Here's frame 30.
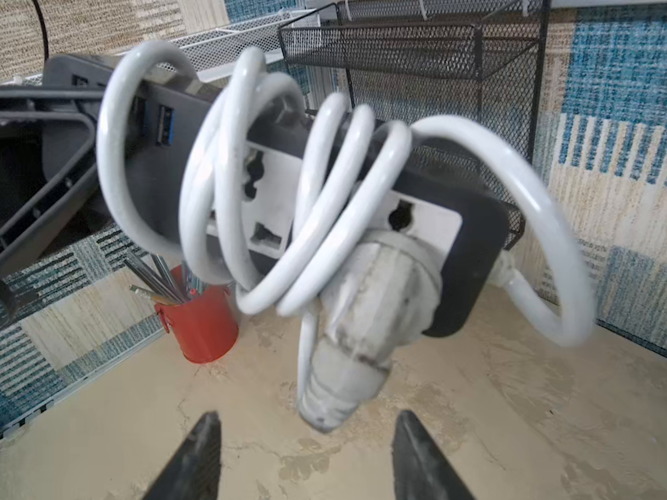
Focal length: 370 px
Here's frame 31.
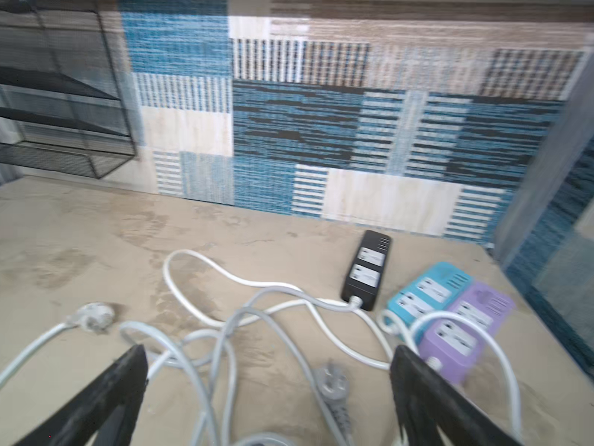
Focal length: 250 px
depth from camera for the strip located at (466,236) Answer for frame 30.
I'd say 10.5 cm.
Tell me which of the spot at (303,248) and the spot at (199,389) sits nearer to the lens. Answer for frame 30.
The spot at (303,248), it seems.
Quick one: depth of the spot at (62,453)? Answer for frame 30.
I'd say 48.7 cm.
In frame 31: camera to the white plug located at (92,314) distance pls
Roughly 28.0 cm from the viewpoint.
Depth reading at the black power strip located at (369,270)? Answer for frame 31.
Close to 39.6 cm.
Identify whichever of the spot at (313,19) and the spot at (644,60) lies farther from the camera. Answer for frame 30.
The spot at (313,19) is the more distant one.
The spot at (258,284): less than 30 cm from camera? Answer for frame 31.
no
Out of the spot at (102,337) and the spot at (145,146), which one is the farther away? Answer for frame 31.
I think the spot at (145,146).
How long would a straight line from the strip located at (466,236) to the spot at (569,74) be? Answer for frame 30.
It's about 44.2 cm.
